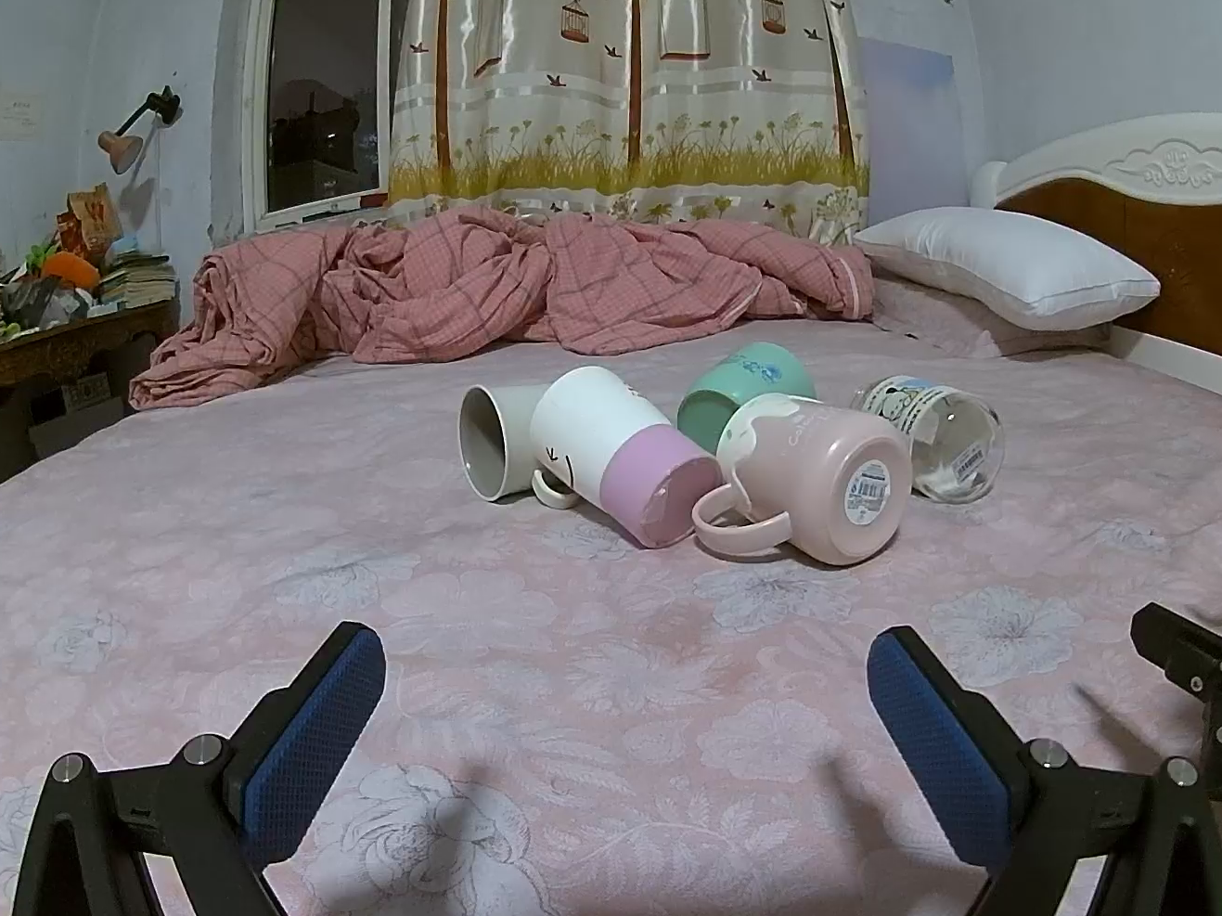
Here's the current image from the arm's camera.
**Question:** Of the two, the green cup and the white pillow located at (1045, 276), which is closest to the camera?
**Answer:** The green cup

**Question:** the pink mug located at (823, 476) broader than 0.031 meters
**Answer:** Yep

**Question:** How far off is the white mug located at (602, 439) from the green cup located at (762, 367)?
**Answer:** Approximately 0.165 meters

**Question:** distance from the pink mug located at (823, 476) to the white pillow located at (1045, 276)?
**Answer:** Approximately 0.779 meters

